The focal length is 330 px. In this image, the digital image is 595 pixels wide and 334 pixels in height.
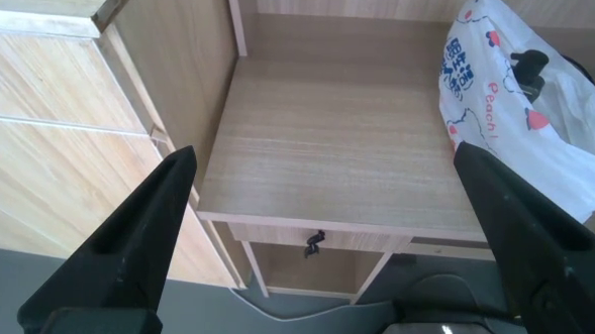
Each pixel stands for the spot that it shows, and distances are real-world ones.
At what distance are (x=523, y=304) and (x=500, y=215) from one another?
0.082ft

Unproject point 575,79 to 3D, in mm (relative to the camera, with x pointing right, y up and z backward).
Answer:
(383, 121, -466)

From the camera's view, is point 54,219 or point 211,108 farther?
point 54,219

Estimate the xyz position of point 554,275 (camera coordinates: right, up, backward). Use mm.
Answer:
(61, -26, -79)

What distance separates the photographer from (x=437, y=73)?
0.559 metres

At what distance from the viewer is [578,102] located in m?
0.458

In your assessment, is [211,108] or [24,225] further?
[24,225]

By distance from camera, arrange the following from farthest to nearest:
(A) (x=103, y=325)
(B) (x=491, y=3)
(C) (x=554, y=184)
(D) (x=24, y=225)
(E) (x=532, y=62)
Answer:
(D) (x=24, y=225) > (B) (x=491, y=3) > (E) (x=532, y=62) > (C) (x=554, y=184) > (A) (x=103, y=325)

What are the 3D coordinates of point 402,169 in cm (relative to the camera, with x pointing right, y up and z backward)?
(14.0, -0.3, -45.0)

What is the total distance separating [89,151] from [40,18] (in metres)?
0.187

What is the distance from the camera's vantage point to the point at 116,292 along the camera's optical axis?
74 mm

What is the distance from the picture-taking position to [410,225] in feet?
1.324

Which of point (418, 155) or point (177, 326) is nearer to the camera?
point (418, 155)

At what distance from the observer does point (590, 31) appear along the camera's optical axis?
2.050 feet

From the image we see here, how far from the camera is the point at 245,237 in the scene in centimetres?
51.5

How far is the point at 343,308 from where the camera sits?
0.950 metres

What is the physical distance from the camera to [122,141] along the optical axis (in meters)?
0.369

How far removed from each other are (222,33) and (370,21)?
29.1 centimetres

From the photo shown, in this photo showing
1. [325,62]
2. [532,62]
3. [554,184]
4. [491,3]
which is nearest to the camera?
[554,184]

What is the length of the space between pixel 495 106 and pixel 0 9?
475 millimetres

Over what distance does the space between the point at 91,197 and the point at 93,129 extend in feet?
0.649

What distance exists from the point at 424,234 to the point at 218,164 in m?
0.279

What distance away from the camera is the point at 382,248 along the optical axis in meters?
0.514
